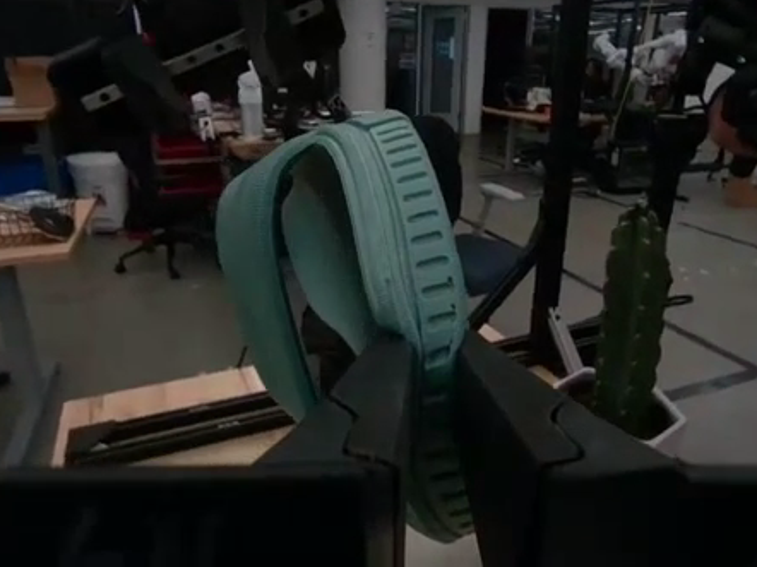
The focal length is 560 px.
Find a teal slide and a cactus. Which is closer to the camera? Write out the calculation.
Teal slide: pixel (365, 233), depth ≈ 10.5 cm
Cactus: pixel (639, 273), depth ≈ 55.6 cm
Comparison: 10.5 < 55.6
Answer: teal slide
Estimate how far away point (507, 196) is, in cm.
270.2
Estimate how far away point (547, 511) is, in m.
0.058
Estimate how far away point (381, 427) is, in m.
0.066
